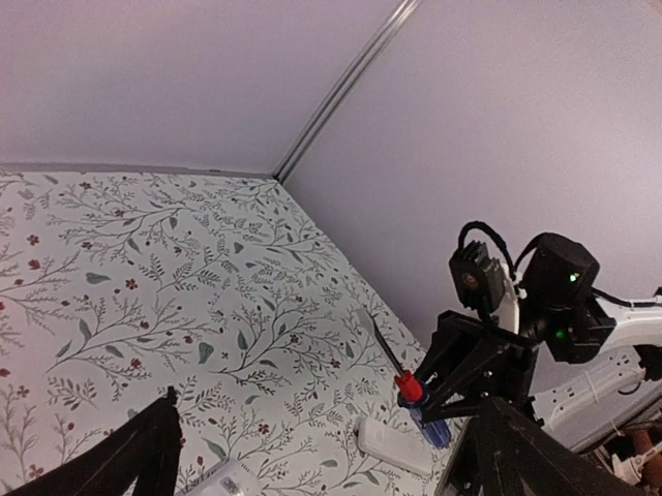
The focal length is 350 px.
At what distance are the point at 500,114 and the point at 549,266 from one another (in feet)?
1.598

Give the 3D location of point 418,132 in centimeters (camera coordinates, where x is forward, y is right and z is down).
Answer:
(74.0, 20.1, -24.5)

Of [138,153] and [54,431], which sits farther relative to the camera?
[138,153]

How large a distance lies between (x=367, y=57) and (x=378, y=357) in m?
0.667

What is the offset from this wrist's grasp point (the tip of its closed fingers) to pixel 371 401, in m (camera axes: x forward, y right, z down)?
(0.405, 0.067, 0.190)

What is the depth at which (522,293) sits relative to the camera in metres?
0.300

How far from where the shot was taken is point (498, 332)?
0.264 m

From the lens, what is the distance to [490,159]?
663 mm

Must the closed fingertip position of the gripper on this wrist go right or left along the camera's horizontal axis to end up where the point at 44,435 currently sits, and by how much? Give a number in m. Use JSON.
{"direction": "left", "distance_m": 0.245}

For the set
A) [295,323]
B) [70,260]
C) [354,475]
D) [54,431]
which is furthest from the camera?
[295,323]

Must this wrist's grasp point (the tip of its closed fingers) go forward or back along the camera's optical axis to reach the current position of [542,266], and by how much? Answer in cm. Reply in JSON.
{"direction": "forward", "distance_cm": 19.2}

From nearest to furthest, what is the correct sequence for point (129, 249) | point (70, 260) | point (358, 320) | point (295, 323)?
point (70, 260) → point (129, 249) → point (295, 323) → point (358, 320)

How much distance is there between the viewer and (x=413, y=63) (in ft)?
2.385

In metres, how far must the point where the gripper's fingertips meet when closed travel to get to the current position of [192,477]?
0.277

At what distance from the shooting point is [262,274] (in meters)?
0.567

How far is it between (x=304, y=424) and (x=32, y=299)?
35.0 centimetres

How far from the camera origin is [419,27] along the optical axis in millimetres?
707

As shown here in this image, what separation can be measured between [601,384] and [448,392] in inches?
15.20

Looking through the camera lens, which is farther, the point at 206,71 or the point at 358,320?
the point at 358,320

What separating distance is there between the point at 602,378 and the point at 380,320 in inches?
16.93

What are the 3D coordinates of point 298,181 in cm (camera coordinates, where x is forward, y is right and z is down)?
(91.7, -7.7, -16.3)

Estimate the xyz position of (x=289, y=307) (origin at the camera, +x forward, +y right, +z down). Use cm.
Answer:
(54.9, -6.1, 10.1)

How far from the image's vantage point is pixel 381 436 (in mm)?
430

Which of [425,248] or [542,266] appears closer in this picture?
[542,266]

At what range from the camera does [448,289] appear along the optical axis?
28.93 inches

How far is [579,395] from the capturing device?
41.1cm

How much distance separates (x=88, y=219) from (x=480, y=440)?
1.647ft
